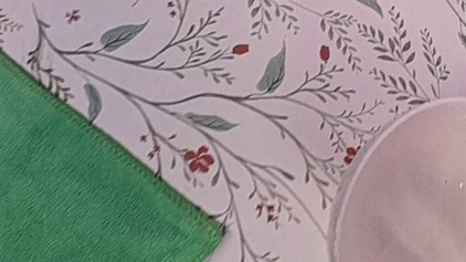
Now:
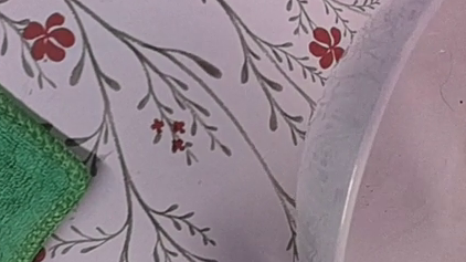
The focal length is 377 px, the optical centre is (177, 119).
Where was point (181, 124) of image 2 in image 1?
[272, 206]
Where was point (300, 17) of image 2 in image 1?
[338, 142]
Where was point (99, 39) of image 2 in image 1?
[228, 160]
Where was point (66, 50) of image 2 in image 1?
[209, 166]
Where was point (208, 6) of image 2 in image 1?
[286, 140]
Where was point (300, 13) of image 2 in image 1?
[338, 140]
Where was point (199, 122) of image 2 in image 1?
[282, 205]
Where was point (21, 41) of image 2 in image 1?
[183, 161]
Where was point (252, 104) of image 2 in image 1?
[311, 194]
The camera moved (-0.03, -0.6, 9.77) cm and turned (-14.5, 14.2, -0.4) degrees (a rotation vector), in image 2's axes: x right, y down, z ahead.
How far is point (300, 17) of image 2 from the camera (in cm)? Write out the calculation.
Same point in image 1: (338, 142)
Lens distortion: too large to triangulate
Depth by eye ≈ 11.5 cm
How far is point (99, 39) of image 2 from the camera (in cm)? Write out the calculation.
Same point in image 1: (228, 160)
Lens distortion: small
Corrected for the turn = (228, 160) rotated by (14.5, -14.2, 0.4) degrees = (134, 64)
Shift in x = 134 - 99 = 35 px
Pixels from centre = 134 - 177 = -43 px
Depth = (focal length × move right - pixels from centre × move ahead) / shift = (377 × (-0.03) - (-43) × 9.77) / 35 = (-11.31 - (-420.11)) / 35 = 408.8 / 35 = 11.7 cm
